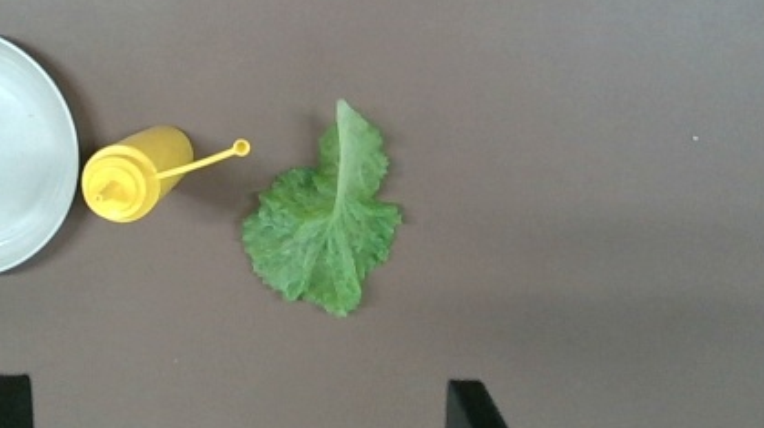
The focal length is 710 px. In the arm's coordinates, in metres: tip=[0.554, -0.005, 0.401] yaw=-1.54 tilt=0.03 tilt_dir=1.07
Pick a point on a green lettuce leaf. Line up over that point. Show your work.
Green lettuce leaf: at (318, 232)
Where the gripper would land: (289, 165)
Gap right in the picture ≈ 0.023 m
Gap up in the picture ≈ -0.049 m
Picture right, in the arm's axes = (cos(yaw), sin(yaw)) = (cos(-1.54), sin(-1.54)) = (0.031, -1.000)
Picture up, in the arm's axes = (-sin(yaw), cos(yaw)) = (1.000, 0.031)
Move = gap right × picture right + gap up × picture up = 0.023 × (0.031, -1.000) + (-0.049) × (1.000, 0.031) = (-0.048, -0.025) m
New position = tip + move = (0.554, -0.005) + (-0.048, -0.025) = (0.506, -0.030) m
Length of the move = √((-0.048)² + (-0.025)²) = 0.054 m
Lined up before the move (within 0.02 m)? 0.054 ≥ 0.02, so no
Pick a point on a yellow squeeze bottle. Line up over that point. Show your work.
Yellow squeeze bottle: at (128, 173)
Where the gripper would land: (289, 165)
Gap right in the picture ≈ -0.090 m
Gap up in the picture ≈ 0.016 m
Picture right, in the arm's axes = (cos(yaw), sin(yaw)) = (cos(-1.54), sin(-1.54)) = (0.031, -1.000)
Picture up, in the arm's axes = (-sin(yaw), cos(yaw)) = (1.000, 0.031)
Move = gap right × picture right + gap up × picture up = -0.090 × (0.031, -1.000) + 0.016 × (1.000, 0.031) = (0.013, 0.090) m
New position = tip + move = (0.554, -0.005) + (0.013, 0.090) = (0.567, 0.085) m
Length of the move = √(0.013² + 0.090²) = 0.091 m
Lined up before the move (within 0.02 m)? 0.091 ≥ 0.02, so no
